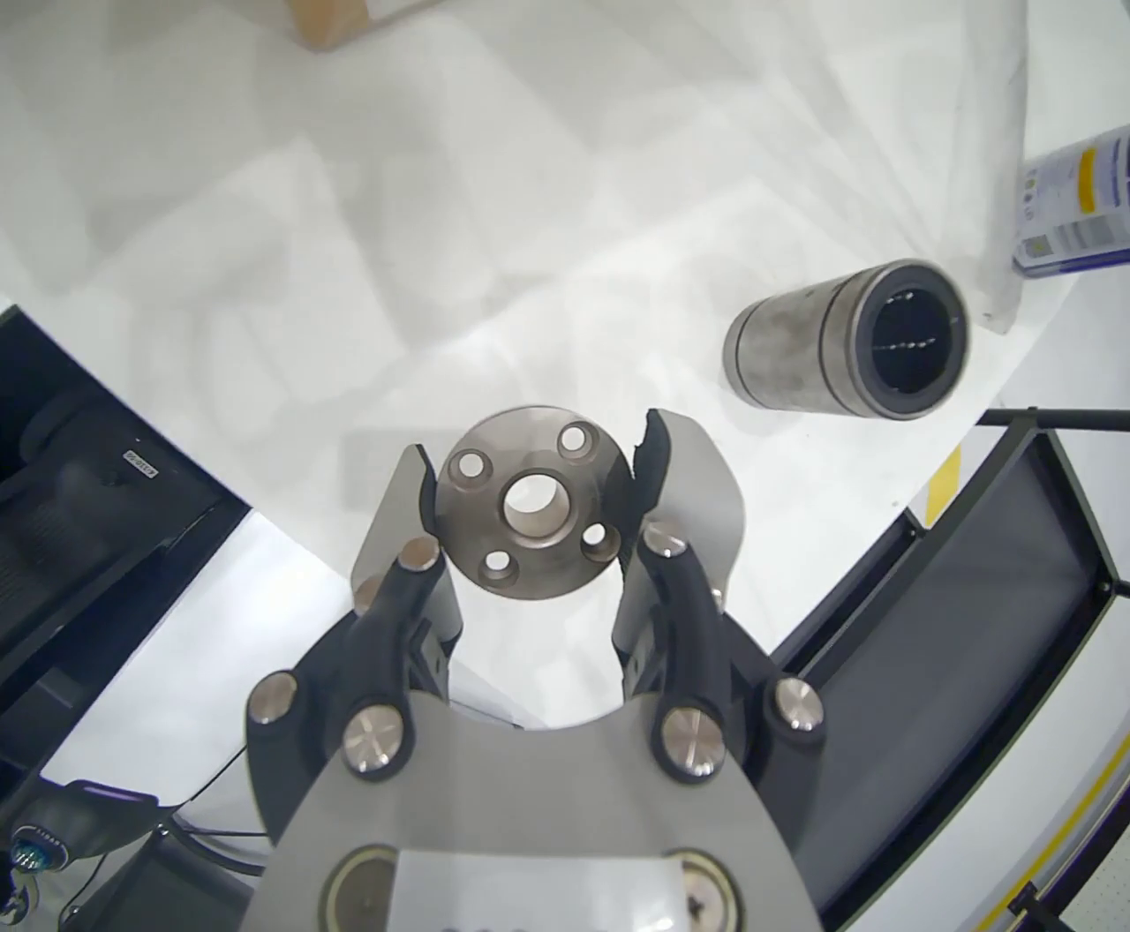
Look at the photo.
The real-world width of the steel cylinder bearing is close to 4.8cm.
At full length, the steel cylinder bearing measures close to 8.7cm.
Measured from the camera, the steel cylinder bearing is 13.2cm away.
